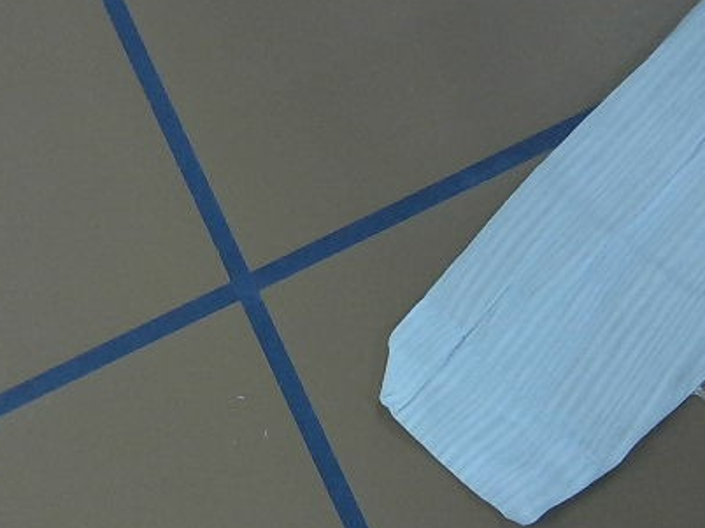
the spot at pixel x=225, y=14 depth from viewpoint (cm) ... 41
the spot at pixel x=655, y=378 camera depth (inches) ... 15
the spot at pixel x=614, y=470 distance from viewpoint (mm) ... 379
